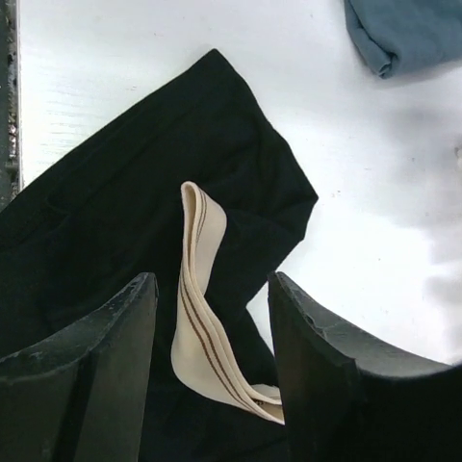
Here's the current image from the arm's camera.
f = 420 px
Operator: Robot, is the blue-grey cloth at (411, 34) under 160 mm from your finger tips? Answer yes or no.
Robot: No.
